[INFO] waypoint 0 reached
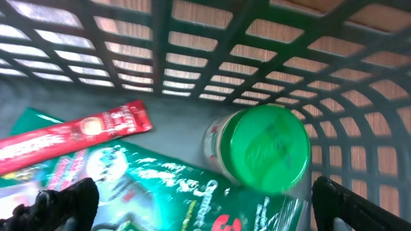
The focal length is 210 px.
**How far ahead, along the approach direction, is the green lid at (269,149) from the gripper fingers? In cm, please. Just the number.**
5.4

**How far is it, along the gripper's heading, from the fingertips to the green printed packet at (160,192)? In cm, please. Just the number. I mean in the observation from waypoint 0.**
7.9

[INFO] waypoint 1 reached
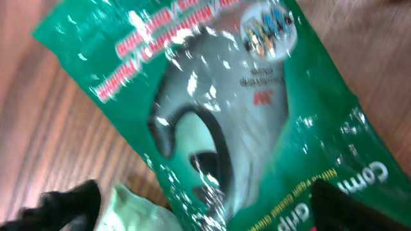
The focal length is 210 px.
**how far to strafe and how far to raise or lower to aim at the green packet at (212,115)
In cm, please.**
0.4 right / 2.0 up

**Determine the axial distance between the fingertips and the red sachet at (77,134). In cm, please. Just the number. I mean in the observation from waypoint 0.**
9.3

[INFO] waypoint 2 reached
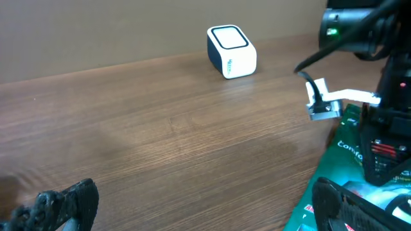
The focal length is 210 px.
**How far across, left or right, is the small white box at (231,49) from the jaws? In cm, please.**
5.7 right

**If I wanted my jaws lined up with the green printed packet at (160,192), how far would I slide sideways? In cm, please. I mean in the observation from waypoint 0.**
4.4 left

